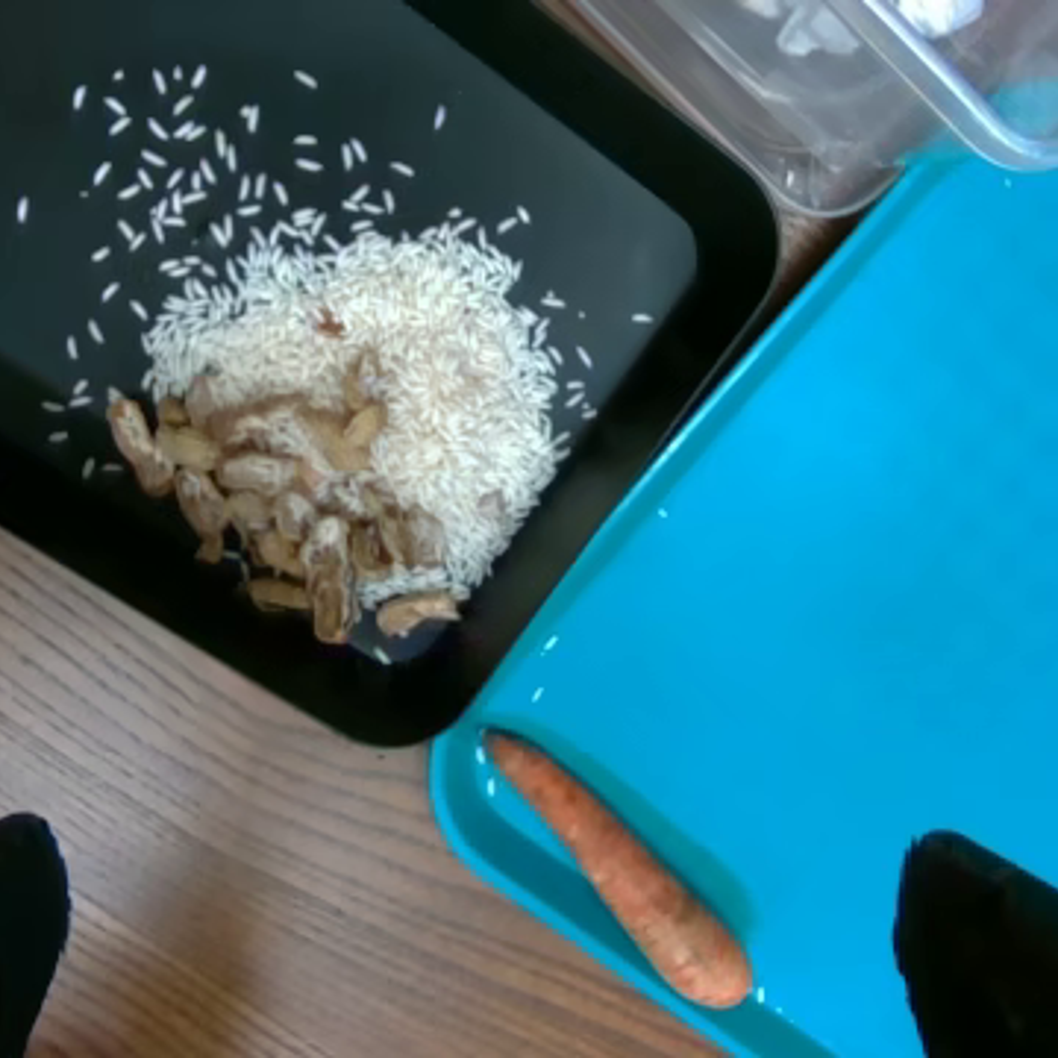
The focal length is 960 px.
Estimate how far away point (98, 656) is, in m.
0.301
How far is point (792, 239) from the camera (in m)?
0.284
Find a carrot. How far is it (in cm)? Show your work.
Position in the image: (689, 941)
Endpoints: (486, 744), (741, 1000)
Apparent size = sqrt((741 - 486)**2 + (1000 - 744)**2) = 361 px
Real size ~ 11.9 cm
Depth = focal length * real size / apparent size = 960 * 11.9 / 361 = 31.6 cm
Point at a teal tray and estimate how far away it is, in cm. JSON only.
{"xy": [988, 598], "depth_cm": 31.4}
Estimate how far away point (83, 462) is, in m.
0.285
